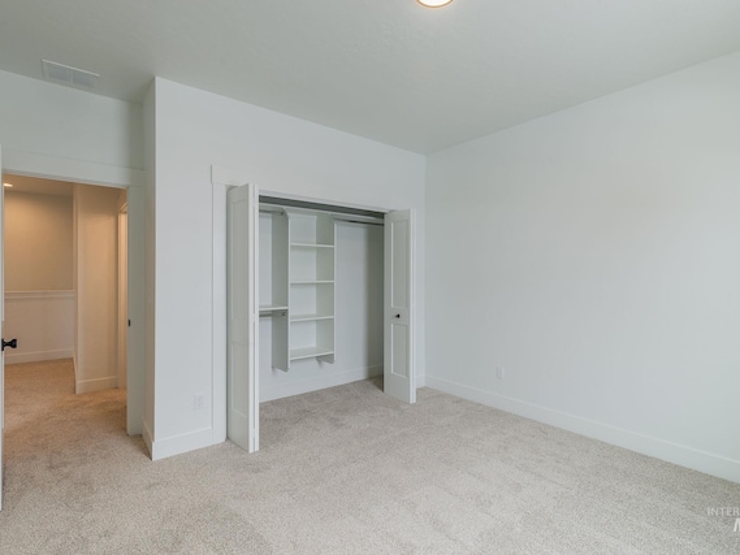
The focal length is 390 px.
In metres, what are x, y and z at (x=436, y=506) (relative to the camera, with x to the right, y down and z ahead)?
(0.39, 1.34, 2.28)

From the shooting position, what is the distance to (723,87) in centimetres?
252

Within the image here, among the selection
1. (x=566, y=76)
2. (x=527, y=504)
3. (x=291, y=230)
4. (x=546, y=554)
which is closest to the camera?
(x=546, y=554)

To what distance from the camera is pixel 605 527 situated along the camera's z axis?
2.07 metres

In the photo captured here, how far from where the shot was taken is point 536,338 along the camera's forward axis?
11.9ft

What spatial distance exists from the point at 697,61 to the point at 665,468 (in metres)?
2.83

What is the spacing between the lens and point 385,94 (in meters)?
3.14

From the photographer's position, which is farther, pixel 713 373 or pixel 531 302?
pixel 531 302

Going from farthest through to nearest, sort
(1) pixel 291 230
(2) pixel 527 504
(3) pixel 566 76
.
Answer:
(1) pixel 291 230, (3) pixel 566 76, (2) pixel 527 504

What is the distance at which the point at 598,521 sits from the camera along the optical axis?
2109 millimetres

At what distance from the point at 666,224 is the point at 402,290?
2.41 meters

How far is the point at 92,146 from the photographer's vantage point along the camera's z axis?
315 centimetres

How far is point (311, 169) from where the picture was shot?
150 inches

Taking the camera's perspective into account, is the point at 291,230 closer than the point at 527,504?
No

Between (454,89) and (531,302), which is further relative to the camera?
(531,302)

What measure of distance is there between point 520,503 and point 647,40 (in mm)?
2923

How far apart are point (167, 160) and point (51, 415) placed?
110 inches

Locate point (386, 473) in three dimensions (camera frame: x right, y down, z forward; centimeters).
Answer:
(12, 134, 267)

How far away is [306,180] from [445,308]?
211cm

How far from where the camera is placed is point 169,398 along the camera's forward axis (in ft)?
9.89

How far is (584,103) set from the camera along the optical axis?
10.6 ft

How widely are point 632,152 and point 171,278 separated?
3679 millimetres

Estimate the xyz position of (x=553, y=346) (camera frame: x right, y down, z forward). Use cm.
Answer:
(168, 63, 349)
